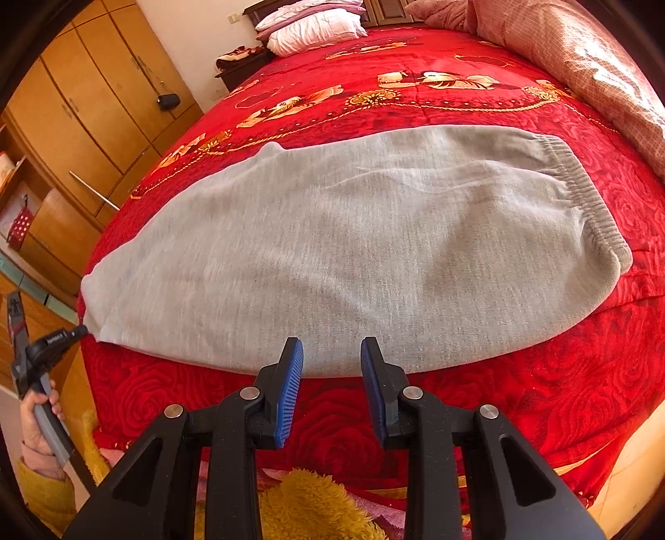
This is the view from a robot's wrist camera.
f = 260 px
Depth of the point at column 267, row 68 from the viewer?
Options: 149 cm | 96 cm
96 cm
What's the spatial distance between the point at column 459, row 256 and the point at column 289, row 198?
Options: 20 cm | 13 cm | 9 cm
13 cm
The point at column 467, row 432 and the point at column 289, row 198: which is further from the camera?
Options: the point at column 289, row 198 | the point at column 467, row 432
the point at column 289, row 198
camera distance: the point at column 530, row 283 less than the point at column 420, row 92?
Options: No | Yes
Yes
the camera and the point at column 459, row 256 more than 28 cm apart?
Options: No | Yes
No
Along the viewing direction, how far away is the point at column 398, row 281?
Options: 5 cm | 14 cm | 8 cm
14 cm
